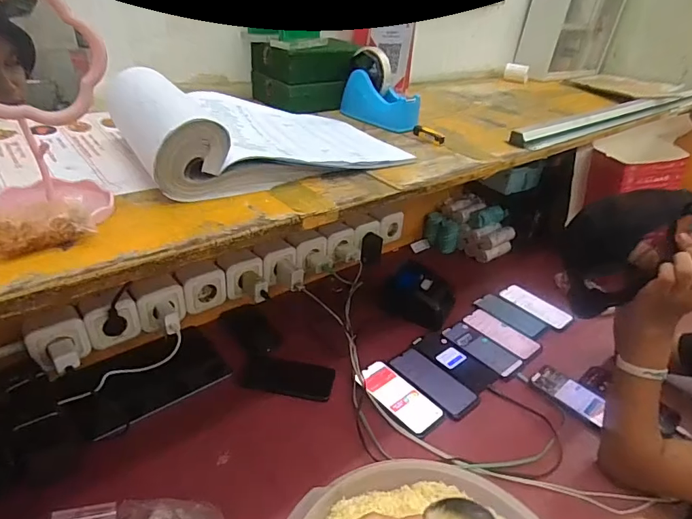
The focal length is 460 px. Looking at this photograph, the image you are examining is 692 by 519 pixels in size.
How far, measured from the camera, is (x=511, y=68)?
1.242 meters

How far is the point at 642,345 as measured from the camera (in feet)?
2.103

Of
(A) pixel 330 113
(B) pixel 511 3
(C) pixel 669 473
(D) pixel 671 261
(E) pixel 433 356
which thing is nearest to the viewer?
(D) pixel 671 261

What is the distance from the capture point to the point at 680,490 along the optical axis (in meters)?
0.629

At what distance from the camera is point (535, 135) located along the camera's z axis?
2.436 ft

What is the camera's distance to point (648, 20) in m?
1.386

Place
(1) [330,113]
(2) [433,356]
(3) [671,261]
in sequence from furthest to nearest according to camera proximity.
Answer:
(2) [433,356] → (1) [330,113] → (3) [671,261]

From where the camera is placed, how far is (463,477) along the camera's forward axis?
454 millimetres

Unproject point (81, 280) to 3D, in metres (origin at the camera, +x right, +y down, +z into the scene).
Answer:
(-0.201, 0.016, 0.348)

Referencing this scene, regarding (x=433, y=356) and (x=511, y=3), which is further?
(x=511, y=3)

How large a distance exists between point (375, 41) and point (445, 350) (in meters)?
0.616

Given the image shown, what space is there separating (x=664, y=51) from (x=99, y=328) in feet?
5.518

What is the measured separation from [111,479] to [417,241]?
0.895 metres

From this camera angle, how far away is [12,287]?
326mm

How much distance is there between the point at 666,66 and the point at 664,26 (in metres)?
0.114

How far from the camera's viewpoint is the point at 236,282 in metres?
0.899

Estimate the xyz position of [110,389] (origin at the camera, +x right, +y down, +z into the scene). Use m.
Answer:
(-0.390, 0.216, 0.761)

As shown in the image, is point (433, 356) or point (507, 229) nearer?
point (433, 356)

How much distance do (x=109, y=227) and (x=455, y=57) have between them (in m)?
1.161

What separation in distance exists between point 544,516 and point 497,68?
42.97 inches

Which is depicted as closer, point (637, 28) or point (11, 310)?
point (11, 310)

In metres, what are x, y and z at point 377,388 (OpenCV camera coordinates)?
(0.057, 0.231, 0.825)

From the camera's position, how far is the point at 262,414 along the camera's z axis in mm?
774
